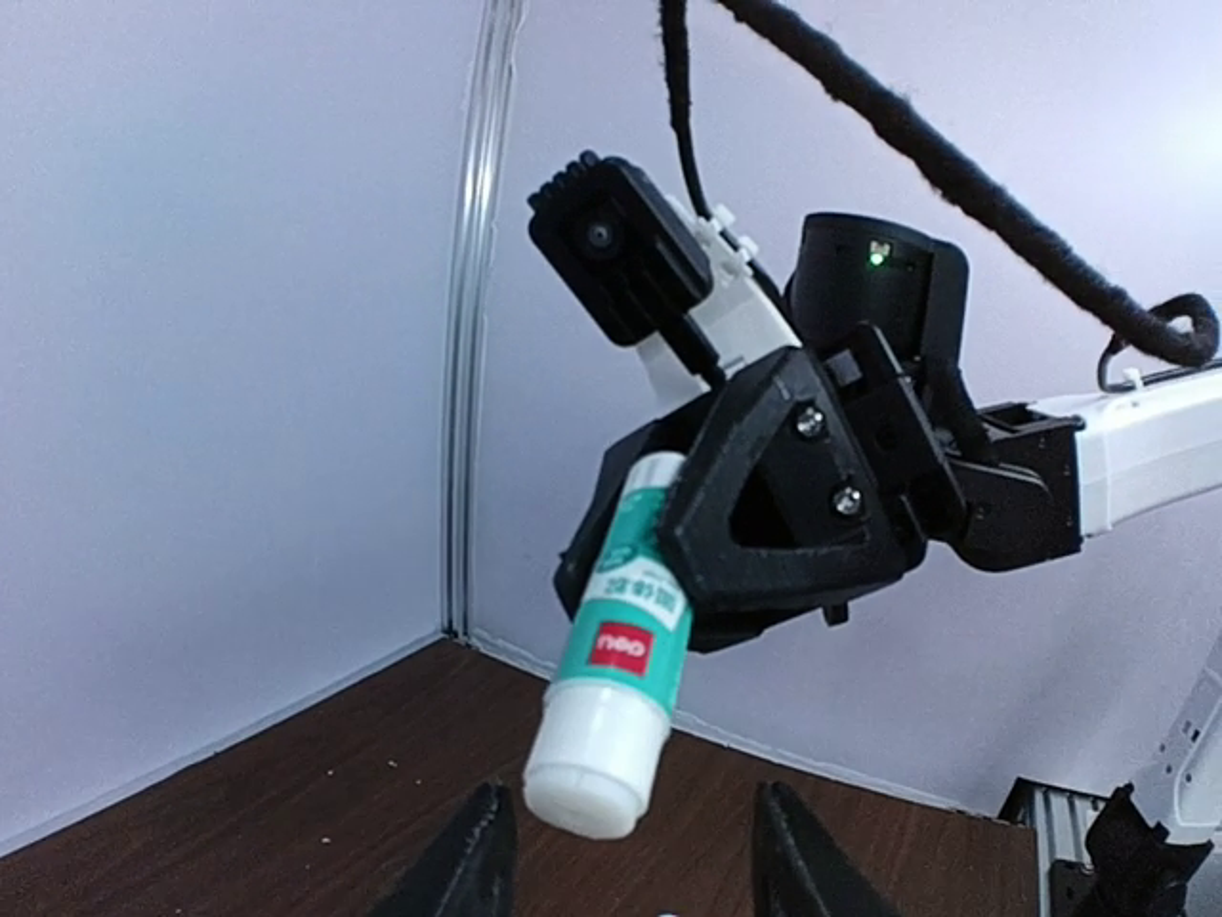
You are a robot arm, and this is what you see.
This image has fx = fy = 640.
Grasp planning: width of the glue stick at column 608, row 702? -> ~1.8 cm
